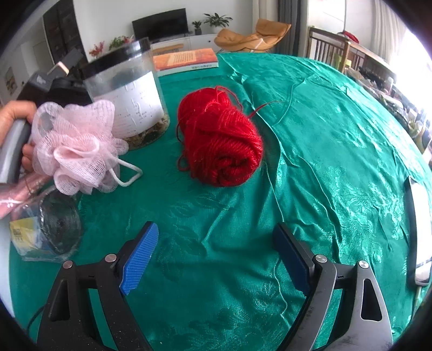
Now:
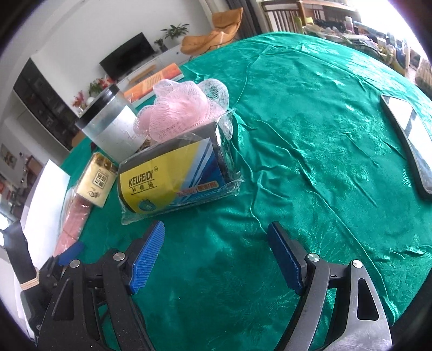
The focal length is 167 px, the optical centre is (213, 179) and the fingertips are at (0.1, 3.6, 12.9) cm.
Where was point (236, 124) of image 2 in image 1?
[279, 153]
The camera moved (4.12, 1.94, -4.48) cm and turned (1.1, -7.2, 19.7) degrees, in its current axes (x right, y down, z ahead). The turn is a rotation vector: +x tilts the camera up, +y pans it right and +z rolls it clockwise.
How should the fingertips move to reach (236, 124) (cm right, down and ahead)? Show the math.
Same point in image 1: (279, 153)
Lens distortion: small
With the camera's turn undone = (279, 153) rotated by (-1.1, 7.2, -19.7) degrees = (291, 129)
Parallax in x = 291 - 236 = 55 px
Pixels from centre = 291 - 213 = 78 px
Depth = (focal length * move right - pixels from centre * move ahead) / parallax = (167 * 4.12 - 78 * (-4.48)) / 55 = (688.04 - (-349.44)) / 55 = 1037.48 / 55 = 18.9 cm
Right of the camera: about 2.7 cm
Down from the camera: about -6.5 cm
Offset = (right, down, depth) - fingertips = (2.7, -6.5, 18.9) - (0.1, 3.6, 12.9) = (2.6, -10.1, 6.0) cm
Between the fingers? no
